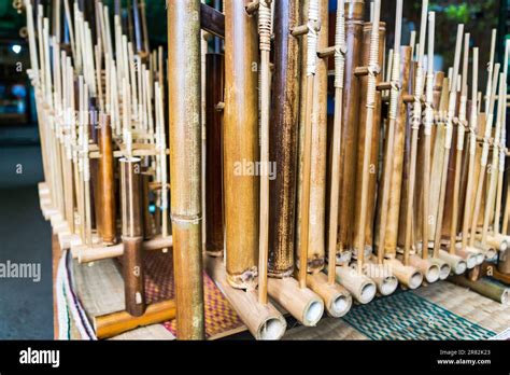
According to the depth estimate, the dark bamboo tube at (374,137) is 1.009 m from the camera.
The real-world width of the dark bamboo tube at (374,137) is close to 0.035 m.
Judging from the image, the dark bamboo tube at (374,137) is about 0.360 m long.
